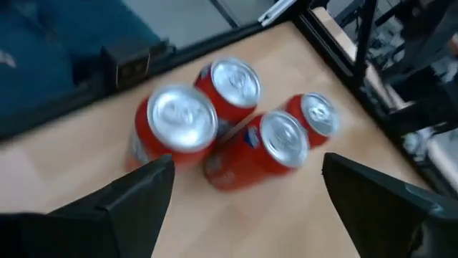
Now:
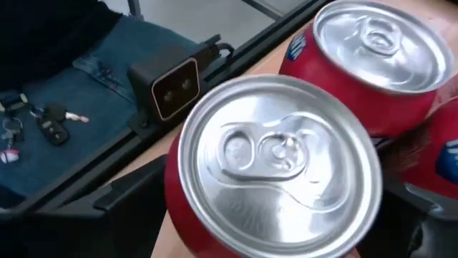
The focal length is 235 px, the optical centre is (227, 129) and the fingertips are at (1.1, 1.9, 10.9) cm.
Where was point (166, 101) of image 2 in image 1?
[123, 75]
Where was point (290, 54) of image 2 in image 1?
[199, 75]
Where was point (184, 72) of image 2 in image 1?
[140, 60]
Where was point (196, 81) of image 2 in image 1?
[146, 66]
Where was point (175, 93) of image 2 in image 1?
[131, 71]
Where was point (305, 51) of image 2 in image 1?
[206, 78]
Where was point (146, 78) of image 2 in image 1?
[115, 58]
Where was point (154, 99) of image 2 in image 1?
[116, 73]
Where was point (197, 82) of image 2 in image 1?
[146, 67]
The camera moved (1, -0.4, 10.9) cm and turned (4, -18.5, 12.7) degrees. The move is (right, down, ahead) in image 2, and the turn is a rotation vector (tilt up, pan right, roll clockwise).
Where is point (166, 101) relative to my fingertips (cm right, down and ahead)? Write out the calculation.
In image 1: (123, 75)
Lens distortion: small
Without the rotation = (123, 75) rotated by (-4, 18.5, -12.7) degrees = (199, 110)
Disparity in x = 199 − 166 = 33 px
Pixels from centre = 199 − 227 = -28 px
Depth = (focal length × move right − pixels from centre × move ahead) ÷ disparity = (235 × 1 − (-28) × 10.9) ÷ 33 = (235 − (-305.2)) ÷ 33 = 540.2 ÷ 33 = 16.4 cm
Right of the camera = (x − centre x) × depth ÷ focal length = (166 − 227) × 16.4 ÷ 235 = -4.3 cm
Down from the camera = (y − centre y) × depth ÷ focal length = (101 − 129) × 16.4 ÷ 235 = -2.0 cm
From the fingertips = (right, down, depth) − fingertips = (-4.3, -2.0, 16.4) − (1.1, 1.9, 10.9) = (-5.4, -3.9, 5.5) cm
Between the fingers? no
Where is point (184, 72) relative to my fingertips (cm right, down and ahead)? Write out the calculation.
In image 1: (140, 60)
Lens distortion: small
Without the rotation = (140, 60) rotated by (-4, 18.5, -12.7) degrees = (210, 93)
Disparity in x = 210 − 184 = 26 px
Pixels from centre = 210 − 227 = -17 px
Depth = (focal length × move right − pixels from centre × move ahead) ÷ disparity = (235 × 1 − (-17) × 10.9) ÷ 26 = (235 − (-185.3)) ÷ 26 = 420.3 ÷ 26 = 16.2 cm
Right of the camera = (x − centre x) × depth ÷ focal length = (184 − 227) × 16.2 ÷ 235 = -3.0 cm
Down from the camera = (y − centre y) × depth ÷ focal length = (72 − 129) × 16.2 ÷ 235 = -3.9 cm
From the fingertips = (right, down, depth) − fingertips = (-3.0, -3.9, 16.2) − (1.1, 1.9, 10.9) = (-4.1, -5.8, 5.3) cm
Between the fingers? no
